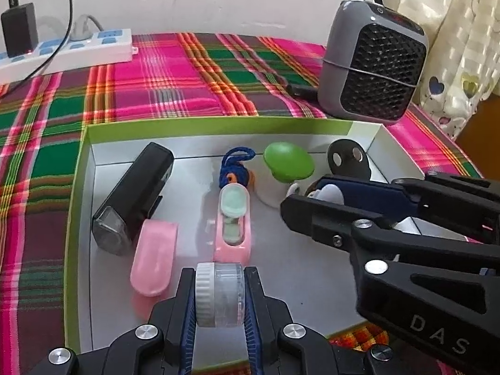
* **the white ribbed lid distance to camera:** 10.6 cm.
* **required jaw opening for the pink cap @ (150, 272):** 1.7 cm.
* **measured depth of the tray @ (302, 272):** 15.5 cm.
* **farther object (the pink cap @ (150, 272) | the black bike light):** The black bike light.
